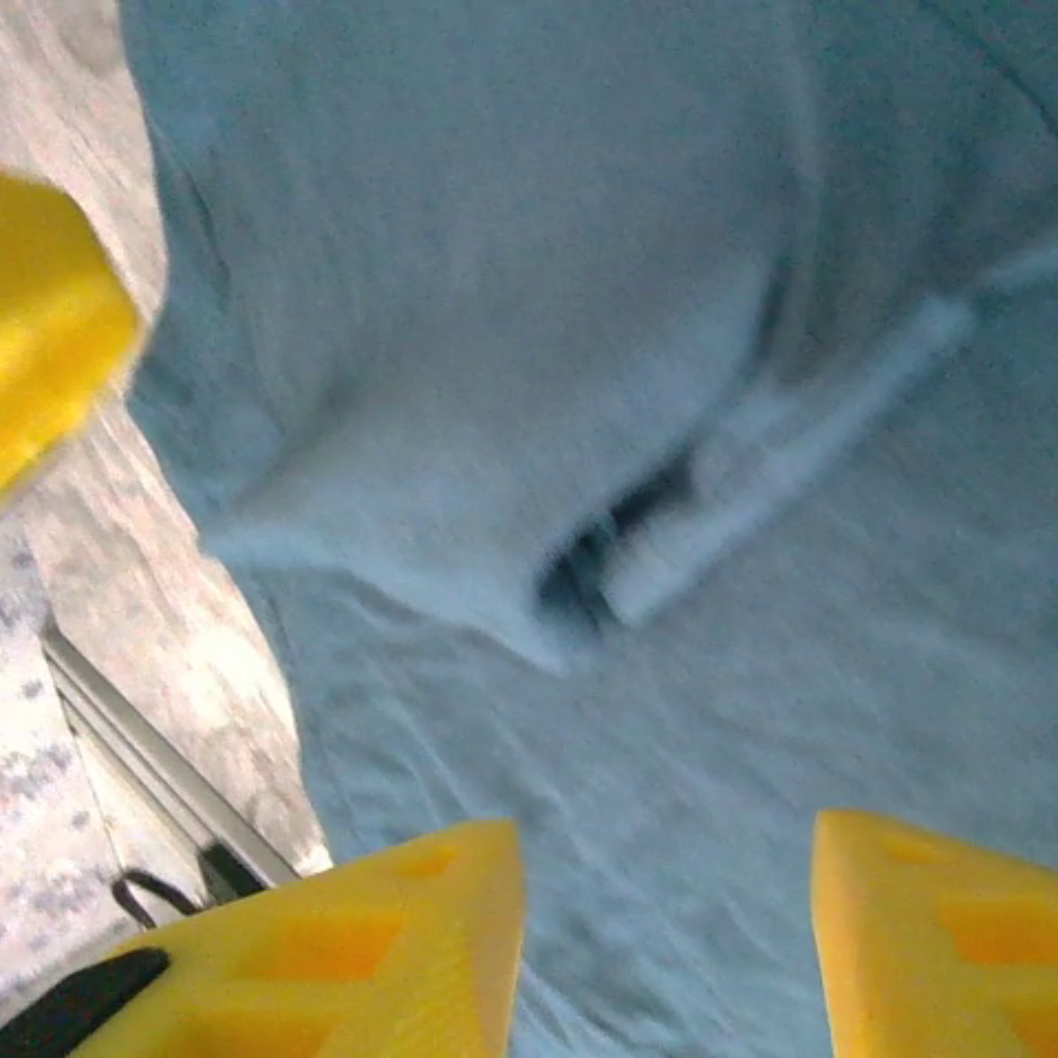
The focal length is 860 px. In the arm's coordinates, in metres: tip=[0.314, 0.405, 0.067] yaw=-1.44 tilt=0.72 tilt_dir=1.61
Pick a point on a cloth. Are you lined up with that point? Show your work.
Cloth: pixel (558, 292)
Spot straight below the gripper: (874, 678)
Gap right in the image: about -0.059 m
Gap up in the image: about 0.051 m
Image right, in the arm's axes = (cos(yaw), sin(yaw)) = (cos(-1.44), sin(-1.44)) = (0.130, -0.991)
Image up, in the arm's axes = (-sin(yaw), cos(yaw)) = (0.991, 0.130)
Move = gap right * image right + gap up * image up = -0.059 * (0.130, -0.991) + 0.051 * (0.991, 0.130) = (0.043, 0.065) m
Target = tip + move = (0.314, 0.405) + (0.043, 0.065) = (0.357, 0.470) m
Distance to move = sqrt(0.043^2 + 0.065^2) = 0.078 m
Lined up (within 0.02 m)? 0.078 >= 0.02, so no
